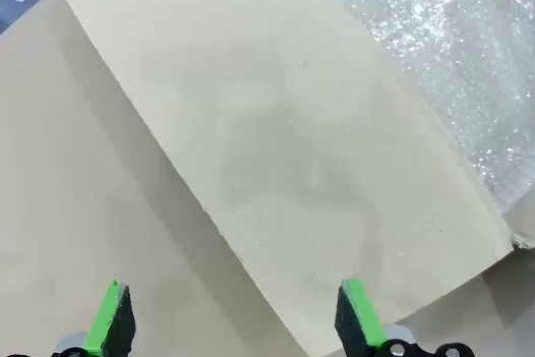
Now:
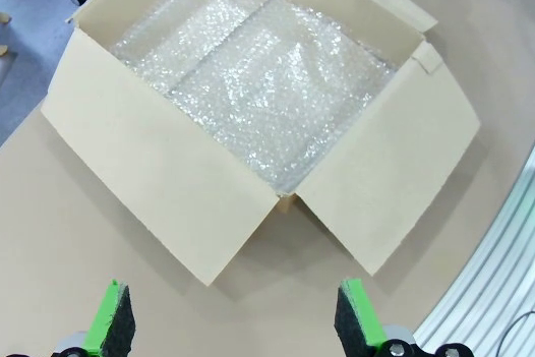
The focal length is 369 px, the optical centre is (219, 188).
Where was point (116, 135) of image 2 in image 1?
[194, 36]
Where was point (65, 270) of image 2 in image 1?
[58, 256]
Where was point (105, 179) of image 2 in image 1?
[154, 116]
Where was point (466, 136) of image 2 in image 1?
out of view
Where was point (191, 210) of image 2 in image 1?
[332, 219]
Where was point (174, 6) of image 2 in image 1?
out of view
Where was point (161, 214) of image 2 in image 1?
[261, 209]
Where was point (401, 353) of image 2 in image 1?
on the gripper
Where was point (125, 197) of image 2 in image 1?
[190, 159]
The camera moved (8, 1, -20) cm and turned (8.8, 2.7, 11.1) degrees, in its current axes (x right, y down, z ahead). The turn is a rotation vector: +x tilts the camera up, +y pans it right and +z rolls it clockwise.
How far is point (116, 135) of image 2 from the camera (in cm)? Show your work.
Match in image 1: (194, 36)
Lens distortion: too large to triangulate
Depth ≈ 40.8 cm
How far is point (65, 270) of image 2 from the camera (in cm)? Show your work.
Match in image 1: (58, 256)
Lens distortion: too large to triangulate
Depth ≈ 44.9 cm
